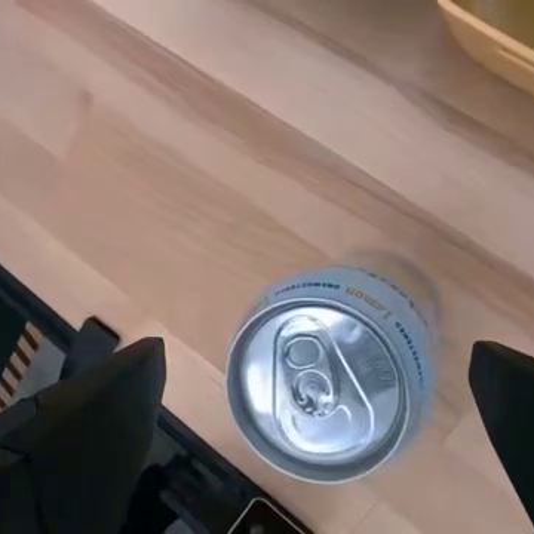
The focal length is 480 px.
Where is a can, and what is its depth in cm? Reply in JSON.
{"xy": [328, 371], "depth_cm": 12.7}
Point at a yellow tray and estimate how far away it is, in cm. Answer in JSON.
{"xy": [524, 49], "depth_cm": 14.3}
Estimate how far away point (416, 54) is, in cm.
22.6
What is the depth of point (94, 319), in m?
0.302
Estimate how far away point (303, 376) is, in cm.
12.9
